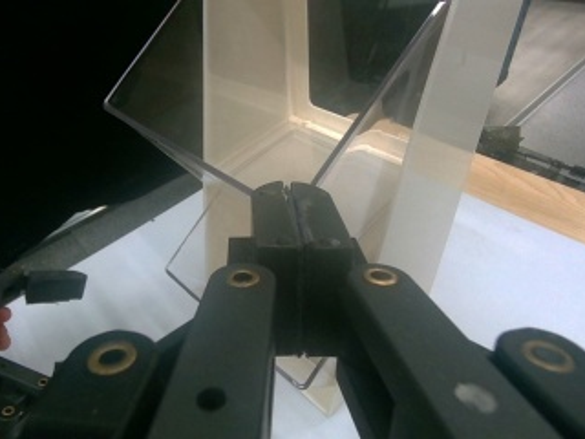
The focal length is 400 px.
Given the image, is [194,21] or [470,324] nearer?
[194,21]

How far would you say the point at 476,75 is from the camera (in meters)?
0.181

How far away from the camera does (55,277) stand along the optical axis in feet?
0.930

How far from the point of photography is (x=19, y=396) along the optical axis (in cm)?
19.2

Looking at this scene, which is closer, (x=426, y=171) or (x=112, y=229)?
(x=426, y=171)

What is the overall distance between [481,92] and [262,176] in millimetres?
139

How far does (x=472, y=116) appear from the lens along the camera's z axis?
202mm

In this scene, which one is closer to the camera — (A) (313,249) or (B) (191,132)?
(A) (313,249)

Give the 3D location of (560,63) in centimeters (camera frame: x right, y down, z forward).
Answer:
(147.5, -86.7, 232.1)

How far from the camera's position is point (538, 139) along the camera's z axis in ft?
5.856

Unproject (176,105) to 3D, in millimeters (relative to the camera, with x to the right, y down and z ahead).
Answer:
(-66, -65, 221)

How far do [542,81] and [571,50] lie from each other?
1.605 feet

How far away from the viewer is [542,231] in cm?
39.4

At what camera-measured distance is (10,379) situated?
19.2 cm

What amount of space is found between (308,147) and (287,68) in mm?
57

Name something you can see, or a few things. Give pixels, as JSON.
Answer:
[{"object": "clear panel", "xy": [238, 101]}]

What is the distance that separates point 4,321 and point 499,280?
1.278ft

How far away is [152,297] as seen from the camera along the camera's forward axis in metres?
0.356
